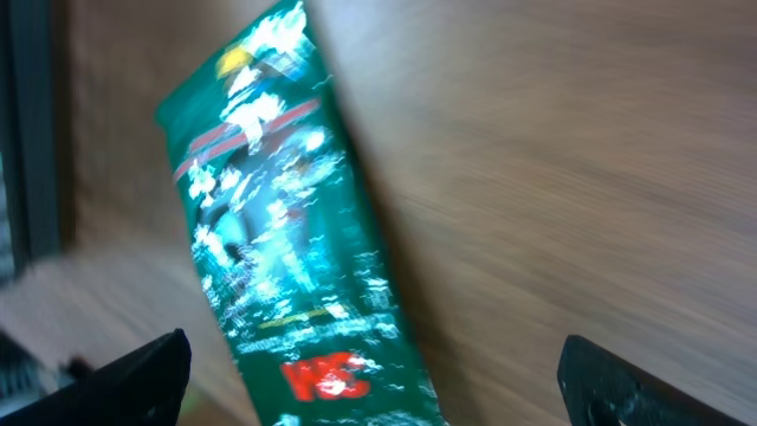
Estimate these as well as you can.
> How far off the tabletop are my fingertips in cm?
13.2 cm
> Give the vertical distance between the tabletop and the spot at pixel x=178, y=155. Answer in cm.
2.8 cm
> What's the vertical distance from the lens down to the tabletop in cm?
20.7 cm
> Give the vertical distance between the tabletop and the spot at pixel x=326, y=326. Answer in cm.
3.4 cm
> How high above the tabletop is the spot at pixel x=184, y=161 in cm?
2.9 cm
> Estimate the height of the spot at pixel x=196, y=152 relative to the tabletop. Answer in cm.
2.8 cm
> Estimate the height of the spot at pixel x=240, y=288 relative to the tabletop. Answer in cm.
3.7 cm
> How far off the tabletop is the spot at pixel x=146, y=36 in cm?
0.0 cm
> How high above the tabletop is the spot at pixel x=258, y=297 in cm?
3.7 cm
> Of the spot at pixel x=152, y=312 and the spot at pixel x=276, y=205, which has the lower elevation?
the spot at pixel x=152, y=312
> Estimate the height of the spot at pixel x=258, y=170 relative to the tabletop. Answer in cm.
2.7 cm
